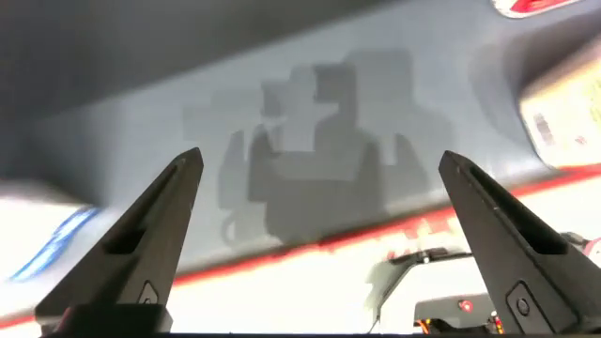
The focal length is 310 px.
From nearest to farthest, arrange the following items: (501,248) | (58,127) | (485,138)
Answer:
(501,248) → (485,138) → (58,127)

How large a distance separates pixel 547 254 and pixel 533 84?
0.517 ft

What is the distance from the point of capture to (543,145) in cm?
17.7

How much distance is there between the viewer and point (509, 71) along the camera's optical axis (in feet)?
0.644

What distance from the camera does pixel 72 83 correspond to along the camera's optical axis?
0.241 meters

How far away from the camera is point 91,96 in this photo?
23.7 centimetres

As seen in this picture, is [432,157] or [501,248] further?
[432,157]

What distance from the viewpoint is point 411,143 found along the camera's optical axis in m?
0.199

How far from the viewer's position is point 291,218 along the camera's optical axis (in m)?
0.202

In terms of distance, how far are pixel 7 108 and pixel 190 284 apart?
0.691 feet

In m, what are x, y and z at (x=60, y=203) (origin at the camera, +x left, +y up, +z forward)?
(0.152, -0.018, 0.189)

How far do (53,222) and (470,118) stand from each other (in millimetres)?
274

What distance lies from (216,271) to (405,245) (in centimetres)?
12.3

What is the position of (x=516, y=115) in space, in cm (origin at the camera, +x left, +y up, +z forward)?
(-13.3, 3.7, 19.2)

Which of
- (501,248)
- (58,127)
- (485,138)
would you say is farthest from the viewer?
(58,127)

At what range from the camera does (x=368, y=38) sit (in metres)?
0.213

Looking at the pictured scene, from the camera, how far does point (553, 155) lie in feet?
0.575

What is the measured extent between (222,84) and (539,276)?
208 mm

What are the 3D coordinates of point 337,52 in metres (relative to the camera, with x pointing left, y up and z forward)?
(-0.023, 0.085, 0.215)

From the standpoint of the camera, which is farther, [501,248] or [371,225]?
[371,225]

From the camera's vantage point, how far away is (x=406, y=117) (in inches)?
7.95

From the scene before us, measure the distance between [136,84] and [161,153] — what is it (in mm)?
60
